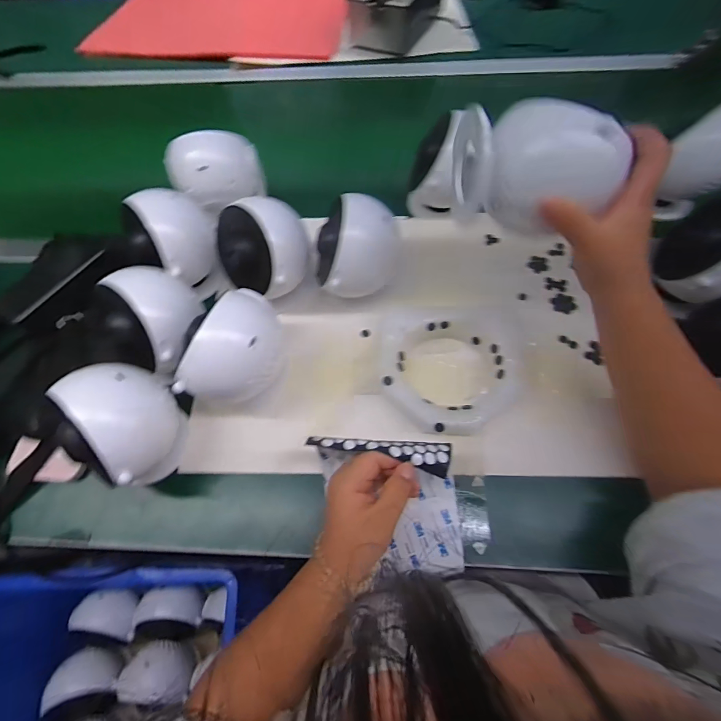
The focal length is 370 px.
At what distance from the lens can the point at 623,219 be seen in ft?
0.943

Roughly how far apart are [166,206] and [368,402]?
30.1cm

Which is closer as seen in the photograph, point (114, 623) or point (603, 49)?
point (114, 623)

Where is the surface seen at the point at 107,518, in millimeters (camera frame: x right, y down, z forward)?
(-249, 155, 366)

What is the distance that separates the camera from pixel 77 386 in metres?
0.299

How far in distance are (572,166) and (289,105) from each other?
0.967 metres

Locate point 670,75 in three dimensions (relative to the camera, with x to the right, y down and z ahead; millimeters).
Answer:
(629, -577, 756)

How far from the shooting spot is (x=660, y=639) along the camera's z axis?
0.235m

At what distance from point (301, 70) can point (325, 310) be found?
1.885 feet

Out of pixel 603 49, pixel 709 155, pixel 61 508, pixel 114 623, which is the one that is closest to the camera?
pixel 61 508

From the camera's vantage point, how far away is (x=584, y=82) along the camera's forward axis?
26.64 inches

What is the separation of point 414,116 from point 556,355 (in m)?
0.660

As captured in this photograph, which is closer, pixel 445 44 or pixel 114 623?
pixel 114 623

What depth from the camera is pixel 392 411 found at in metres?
0.396

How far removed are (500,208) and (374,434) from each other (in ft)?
0.799

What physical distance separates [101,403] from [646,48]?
104.6 centimetres

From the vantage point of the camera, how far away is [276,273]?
0.381 m

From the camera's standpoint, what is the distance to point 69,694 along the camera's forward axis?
0.580m

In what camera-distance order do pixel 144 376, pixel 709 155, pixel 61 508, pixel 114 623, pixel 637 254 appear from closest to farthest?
pixel 637 254, pixel 144 376, pixel 61 508, pixel 709 155, pixel 114 623

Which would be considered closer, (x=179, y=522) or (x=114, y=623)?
(x=179, y=522)

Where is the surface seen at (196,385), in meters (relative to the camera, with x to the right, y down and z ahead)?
(-0.150, 0.023, 0.339)

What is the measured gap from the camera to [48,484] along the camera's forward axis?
0.379 meters

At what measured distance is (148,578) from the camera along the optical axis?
0.492 metres
